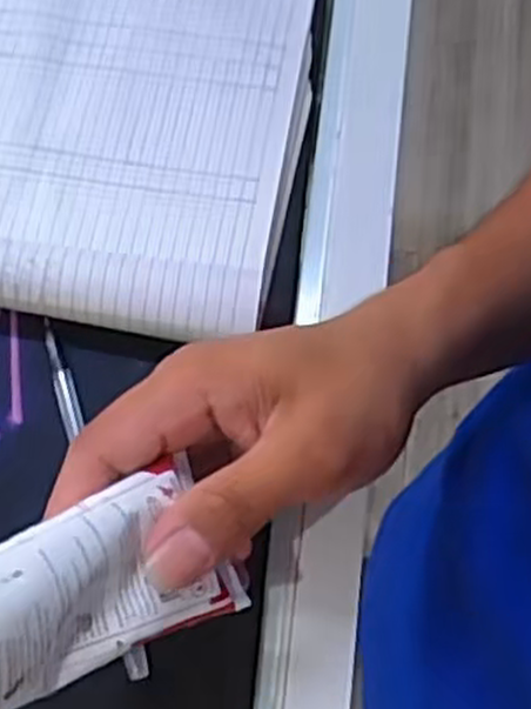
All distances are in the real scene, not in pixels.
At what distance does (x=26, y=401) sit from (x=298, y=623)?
0.479ft

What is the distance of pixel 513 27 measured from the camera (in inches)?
66.33

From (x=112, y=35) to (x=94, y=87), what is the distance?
0.031m

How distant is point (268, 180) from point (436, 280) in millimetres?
101

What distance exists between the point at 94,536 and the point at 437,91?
1495 millimetres

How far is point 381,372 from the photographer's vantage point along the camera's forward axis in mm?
314

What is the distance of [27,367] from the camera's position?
39.3 cm

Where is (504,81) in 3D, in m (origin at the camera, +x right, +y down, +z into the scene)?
(0.413, -0.476, 1.657)

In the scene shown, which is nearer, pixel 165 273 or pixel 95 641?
pixel 95 641

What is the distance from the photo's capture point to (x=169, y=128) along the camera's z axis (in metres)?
0.421

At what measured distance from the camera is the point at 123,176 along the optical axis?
414 mm

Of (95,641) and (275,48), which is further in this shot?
(275,48)

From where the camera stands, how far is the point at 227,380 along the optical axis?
0.302 metres

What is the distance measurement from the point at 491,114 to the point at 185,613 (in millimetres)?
1497

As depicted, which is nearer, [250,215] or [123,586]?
[123,586]

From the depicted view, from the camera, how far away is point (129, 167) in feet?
1.361

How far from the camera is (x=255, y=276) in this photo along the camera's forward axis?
39.3cm

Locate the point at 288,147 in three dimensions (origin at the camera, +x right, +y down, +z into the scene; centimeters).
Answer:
(1.0, -9.5, 42.7)

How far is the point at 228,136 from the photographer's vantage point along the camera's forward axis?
42.2cm

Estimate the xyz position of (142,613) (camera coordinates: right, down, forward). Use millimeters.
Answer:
(-38, 80, 280)

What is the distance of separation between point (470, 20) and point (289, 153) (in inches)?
54.93

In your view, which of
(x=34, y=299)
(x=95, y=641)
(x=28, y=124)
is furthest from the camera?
(x=28, y=124)

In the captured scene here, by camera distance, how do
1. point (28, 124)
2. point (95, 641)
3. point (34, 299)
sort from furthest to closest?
point (28, 124) > point (34, 299) > point (95, 641)
